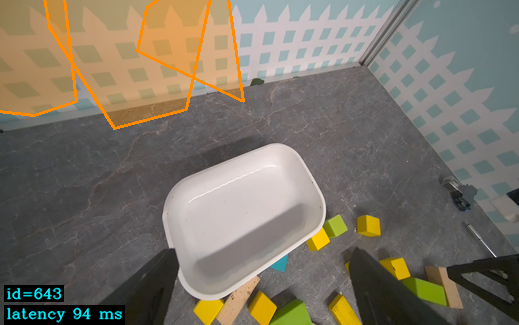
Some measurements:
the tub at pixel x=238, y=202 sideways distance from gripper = Left 4.3 cm.
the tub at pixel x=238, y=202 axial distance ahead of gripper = 21.0 cm.
